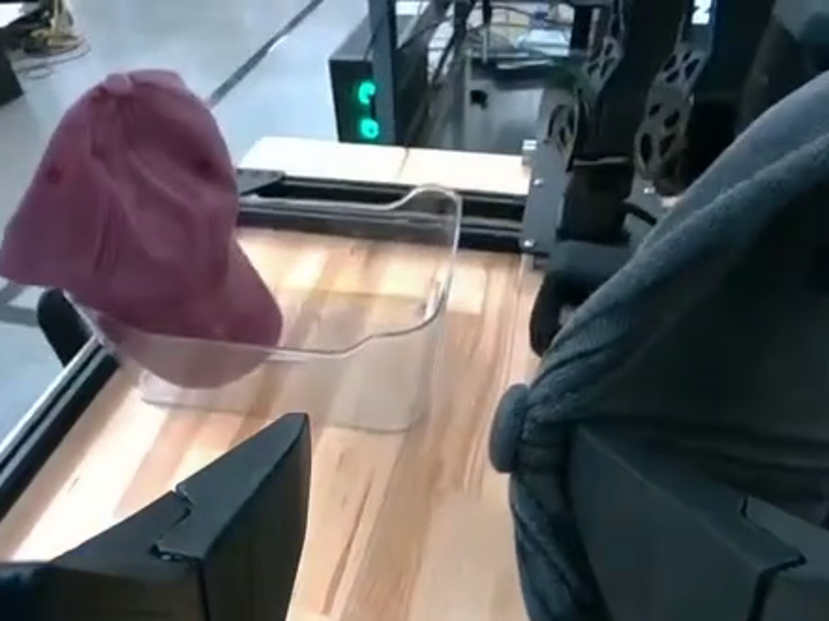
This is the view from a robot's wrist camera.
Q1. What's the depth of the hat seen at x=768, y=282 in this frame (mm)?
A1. approximately 104mm

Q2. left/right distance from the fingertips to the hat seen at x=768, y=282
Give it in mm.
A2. right: 54mm

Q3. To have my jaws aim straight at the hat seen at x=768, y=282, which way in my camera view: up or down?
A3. up

